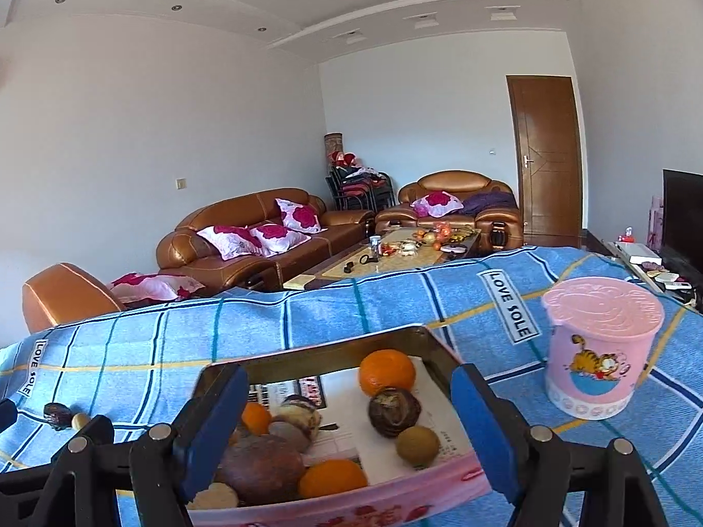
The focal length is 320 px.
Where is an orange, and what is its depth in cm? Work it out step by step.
Pixel: (389, 367)
Opposite edges: (358, 376), (413, 367)
Apparent span = sqrt((413 - 358)^2 + (376 - 367)^2) = 56 px
True span: about 4.4 cm
Depth = focal length * true span / apparent span = 320 * 4.4 / 56 = 25.1 cm
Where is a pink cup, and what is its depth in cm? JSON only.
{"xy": [606, 323], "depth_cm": 15.7}
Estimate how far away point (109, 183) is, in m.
1.799
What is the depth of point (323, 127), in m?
4.161
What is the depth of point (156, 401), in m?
0.258
